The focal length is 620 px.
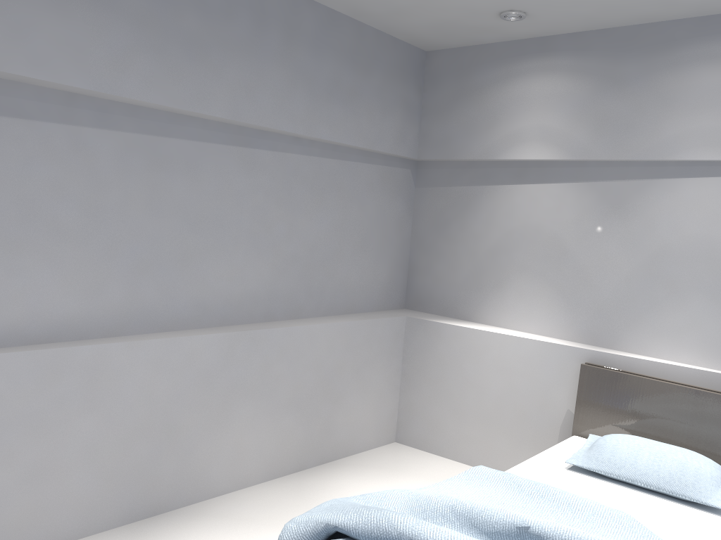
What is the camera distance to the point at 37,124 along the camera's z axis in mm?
2611

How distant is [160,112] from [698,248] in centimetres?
288

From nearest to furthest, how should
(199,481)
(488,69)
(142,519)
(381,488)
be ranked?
1. (142,519)
2. (199,481)
3. (381,488)
4. (488,69)

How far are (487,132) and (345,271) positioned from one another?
4.28 feet

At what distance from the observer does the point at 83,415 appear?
9.16 ft

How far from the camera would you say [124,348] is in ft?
9.50

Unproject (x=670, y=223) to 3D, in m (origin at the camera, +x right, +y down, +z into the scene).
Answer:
(1.71, -0.25, 3.45)

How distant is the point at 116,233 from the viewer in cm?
292

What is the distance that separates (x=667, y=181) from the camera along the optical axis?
11.3 ft

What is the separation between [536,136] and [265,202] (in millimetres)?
1724

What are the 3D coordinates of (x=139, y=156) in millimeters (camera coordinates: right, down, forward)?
(-1048, -540, 2965)

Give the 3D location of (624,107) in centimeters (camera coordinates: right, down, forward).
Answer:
(150, -92, 353)

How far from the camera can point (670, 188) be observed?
3.44 m

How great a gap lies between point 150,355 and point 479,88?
266 centimetres

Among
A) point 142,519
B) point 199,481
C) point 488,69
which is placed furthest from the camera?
point 488,69

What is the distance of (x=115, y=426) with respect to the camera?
2.90 metres

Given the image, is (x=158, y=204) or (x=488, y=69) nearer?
(x=158, y=204)

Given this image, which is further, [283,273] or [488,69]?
[488,69]

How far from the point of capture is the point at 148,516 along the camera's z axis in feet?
10.1

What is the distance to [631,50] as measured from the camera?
351 cm

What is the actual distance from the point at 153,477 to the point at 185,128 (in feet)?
5.72

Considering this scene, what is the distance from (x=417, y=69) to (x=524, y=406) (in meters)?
2.36

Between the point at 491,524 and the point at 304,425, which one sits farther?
the point at 304,425
